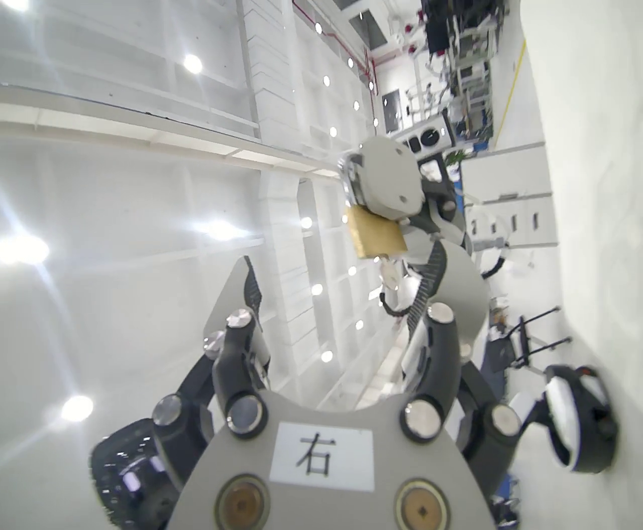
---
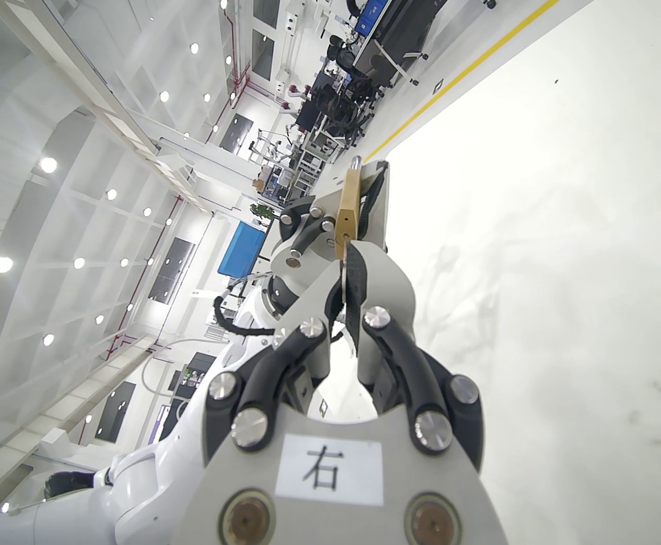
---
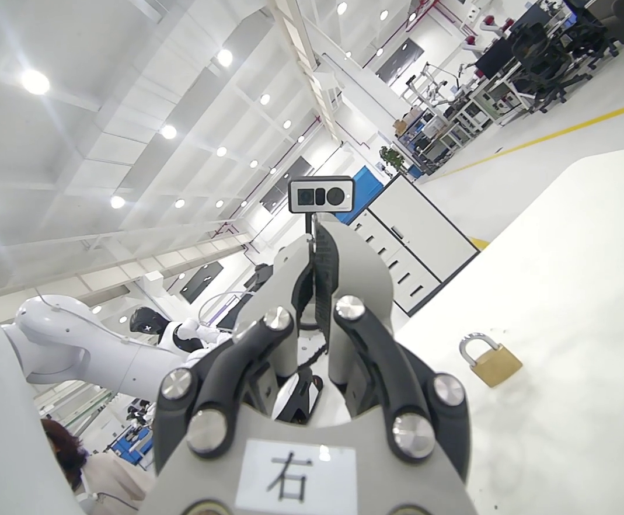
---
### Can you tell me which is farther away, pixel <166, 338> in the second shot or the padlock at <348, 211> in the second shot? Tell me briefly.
Farther: pixel <166, 338> in the second shot

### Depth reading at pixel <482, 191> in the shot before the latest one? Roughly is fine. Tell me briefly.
Depth: 1 foot.

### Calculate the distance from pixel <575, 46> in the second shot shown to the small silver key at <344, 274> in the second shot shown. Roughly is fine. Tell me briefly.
It comes to 1 foot.

